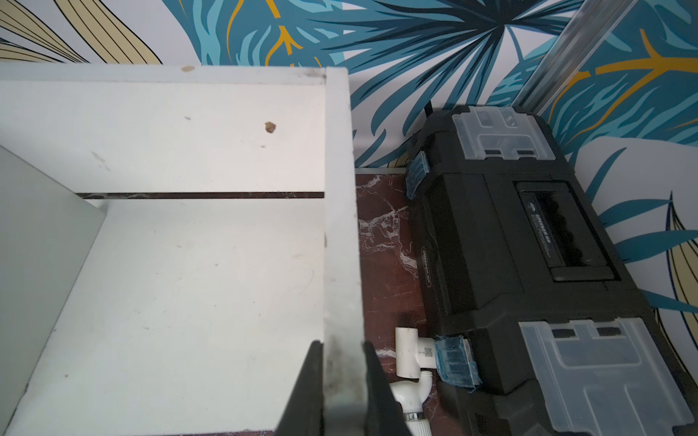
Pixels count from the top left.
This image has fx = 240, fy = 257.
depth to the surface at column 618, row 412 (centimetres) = 21.3
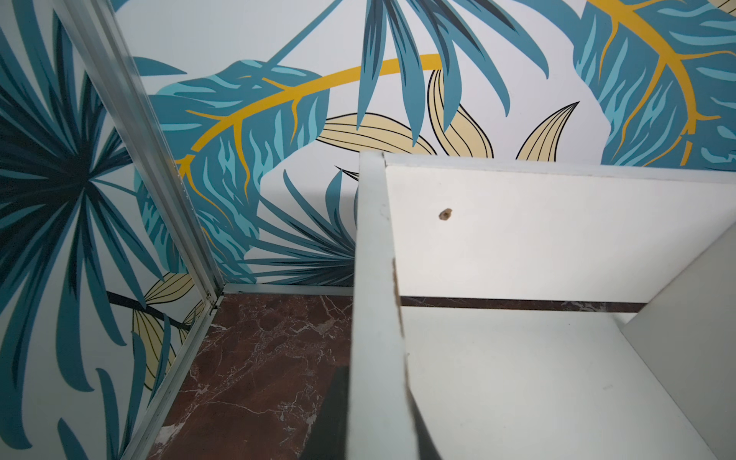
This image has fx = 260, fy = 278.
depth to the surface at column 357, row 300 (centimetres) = 6.0
